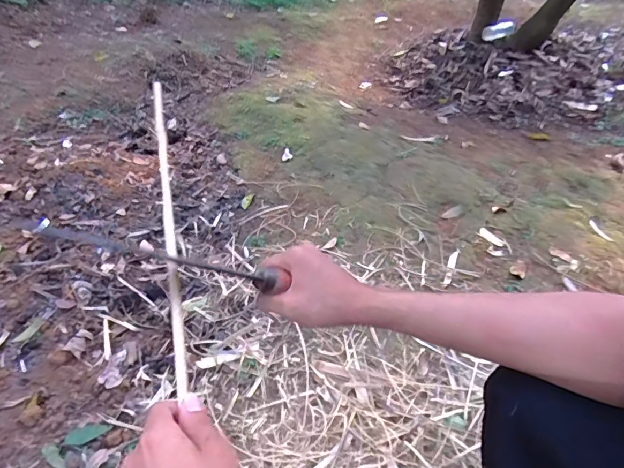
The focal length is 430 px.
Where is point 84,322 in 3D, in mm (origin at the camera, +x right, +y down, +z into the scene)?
(-584, 227, 1104)

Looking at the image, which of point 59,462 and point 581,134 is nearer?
point 59,462

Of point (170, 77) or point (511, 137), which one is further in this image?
point (170, 77)

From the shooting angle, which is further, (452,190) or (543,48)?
(543,48)

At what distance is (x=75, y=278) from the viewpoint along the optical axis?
1.219 m

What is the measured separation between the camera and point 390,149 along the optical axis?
5.249ft

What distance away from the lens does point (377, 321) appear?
0.427 metres

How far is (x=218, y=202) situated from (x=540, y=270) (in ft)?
3.376

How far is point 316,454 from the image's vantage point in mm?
795

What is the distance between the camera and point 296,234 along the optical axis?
1.272 metres

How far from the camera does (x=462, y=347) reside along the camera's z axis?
40.0 centimetres

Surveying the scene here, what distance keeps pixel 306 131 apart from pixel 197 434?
5.216ft

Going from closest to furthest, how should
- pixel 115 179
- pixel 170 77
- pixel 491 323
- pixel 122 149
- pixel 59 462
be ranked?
pixel 491 323
pixel 59 462
pixel 115 179
pixel 122 149
pixel 170 77

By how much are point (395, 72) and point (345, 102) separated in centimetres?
50.1

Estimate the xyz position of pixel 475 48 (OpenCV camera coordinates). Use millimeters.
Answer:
(837, -948, 2199)

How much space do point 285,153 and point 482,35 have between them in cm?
137.5

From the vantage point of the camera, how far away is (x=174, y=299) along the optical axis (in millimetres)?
394

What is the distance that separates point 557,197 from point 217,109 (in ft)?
5.003

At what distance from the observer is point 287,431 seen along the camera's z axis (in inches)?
32.90

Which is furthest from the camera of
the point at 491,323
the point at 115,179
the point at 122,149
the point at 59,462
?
the point at 122,149

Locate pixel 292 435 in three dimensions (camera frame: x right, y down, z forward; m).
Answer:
(-0.037, 0.386, 0.827)

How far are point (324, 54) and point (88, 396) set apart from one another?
94.89 inches

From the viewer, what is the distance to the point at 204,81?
7.710 feet
